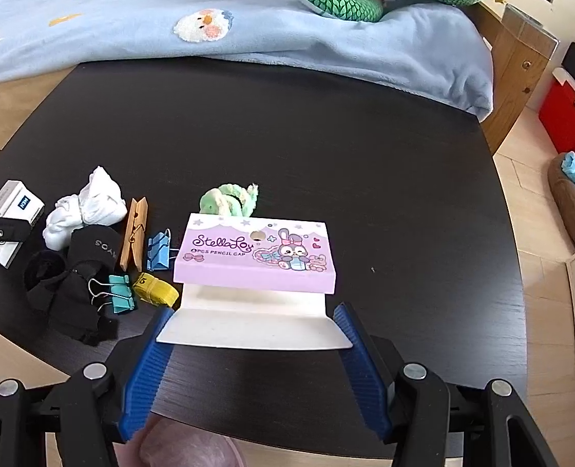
The distance from the camera to the wooden peg at [133, 233] comes out to 20.9 cm.
Of pixel [361, 278] and the yellow tape at [155, 288], the one with the larger depth is pixel [361, 278].
The range from the camera to the blue bed at [200, 12] is 35.7 cm.
The distance between the lens and pixel [490, 246] is 24.6 cm.
Pixel [162, 389] appears at a camera distance of 16.9 cm.
The z-distance from the camera to the purple pencil-cap package at [255, 252] is 12.7 cm.
Along the camera's viewing axis, pixel [410, 221] is 25.1 cm out.
Pixel [323, 39] has a depth from the camera of 32.9 cm.
